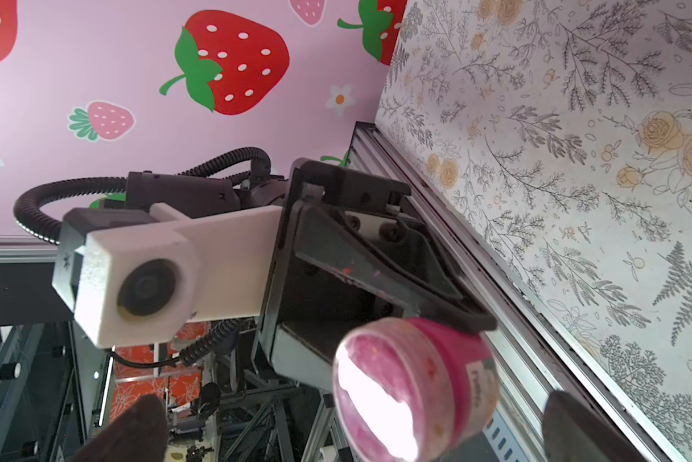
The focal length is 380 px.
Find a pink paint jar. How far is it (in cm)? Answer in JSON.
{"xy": [416, 376], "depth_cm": 9.0}
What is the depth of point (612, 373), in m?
0.328
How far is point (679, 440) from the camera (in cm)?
28.2
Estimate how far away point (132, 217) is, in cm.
14.4
